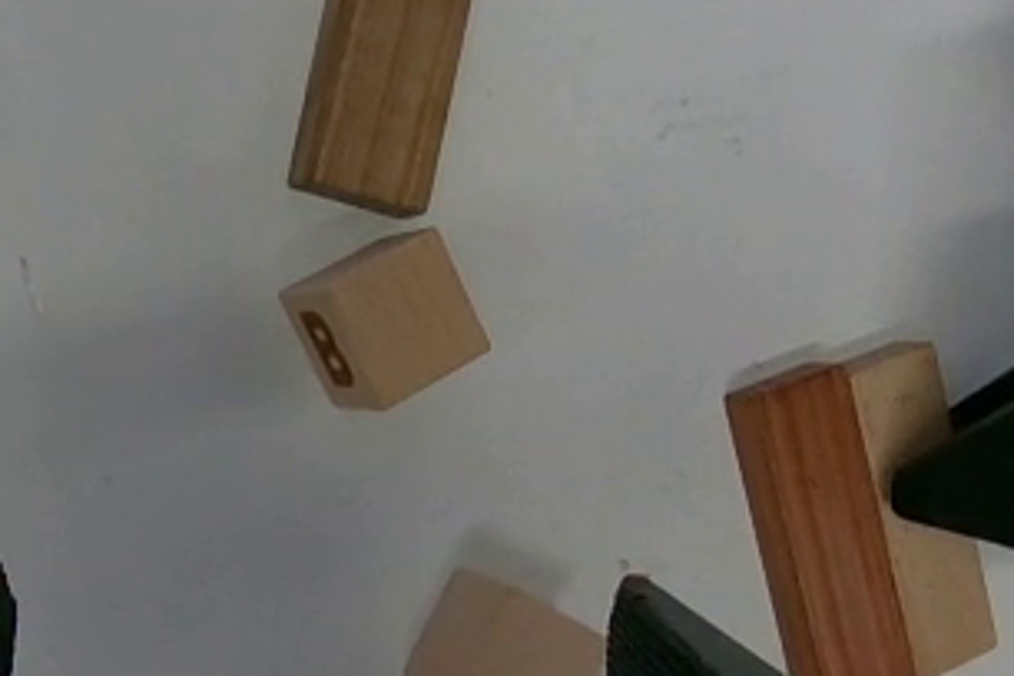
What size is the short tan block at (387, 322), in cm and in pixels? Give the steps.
Physical size ≈ 3.7 cm
Endpoints: (313, 360), (461, 285)
Size in the image = sqrt((461 - 313)^2 + (360 - 285)^2) = 166 px
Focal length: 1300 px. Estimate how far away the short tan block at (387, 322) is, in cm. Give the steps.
Distance from the camera = focal length * physical size / size in the image = 1300 * 3.7 / 166 = 29.0 cm
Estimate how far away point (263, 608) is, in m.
0.297
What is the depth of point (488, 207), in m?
0.310
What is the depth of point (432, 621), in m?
0.307
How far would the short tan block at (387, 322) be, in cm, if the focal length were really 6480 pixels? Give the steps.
Distance from the camera = focal length * physical size / size in the image = 6480 * 3.7 / 166 = 144.4 cm
